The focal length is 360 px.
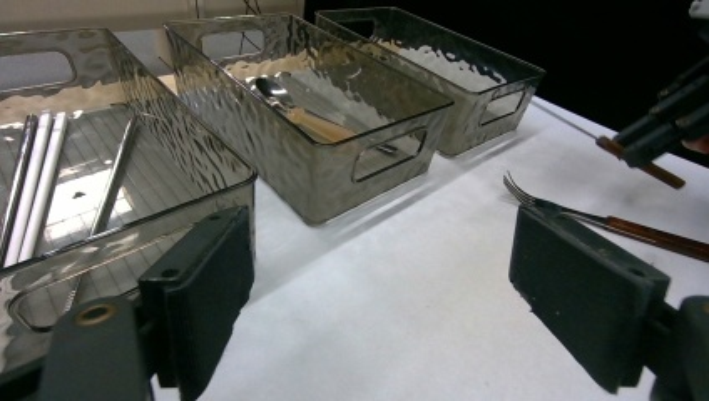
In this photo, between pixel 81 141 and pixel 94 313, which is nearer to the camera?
pixel 94 313

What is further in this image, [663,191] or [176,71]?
[663,191]

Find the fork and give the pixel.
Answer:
(586, 219)

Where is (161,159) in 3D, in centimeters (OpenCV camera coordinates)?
(-16.8, -3.6, 31.4)

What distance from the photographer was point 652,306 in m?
0.066

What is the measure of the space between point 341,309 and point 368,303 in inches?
0.74

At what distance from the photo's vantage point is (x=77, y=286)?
0.703ft

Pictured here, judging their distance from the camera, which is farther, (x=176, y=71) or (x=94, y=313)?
(x=176, y=71)

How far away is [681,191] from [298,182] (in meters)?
0.440

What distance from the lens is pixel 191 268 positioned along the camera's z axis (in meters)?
0.065

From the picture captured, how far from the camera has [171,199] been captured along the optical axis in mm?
280

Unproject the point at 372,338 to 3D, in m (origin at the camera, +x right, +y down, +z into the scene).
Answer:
(0.011, 0.084, 0.222)

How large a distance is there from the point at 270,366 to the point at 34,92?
32.9cm

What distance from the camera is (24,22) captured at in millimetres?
736

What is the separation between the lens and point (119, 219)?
259 mm

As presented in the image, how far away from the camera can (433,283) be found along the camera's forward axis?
262 mm

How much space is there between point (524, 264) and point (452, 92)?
0.292 metres

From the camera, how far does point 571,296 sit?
0.263 feet
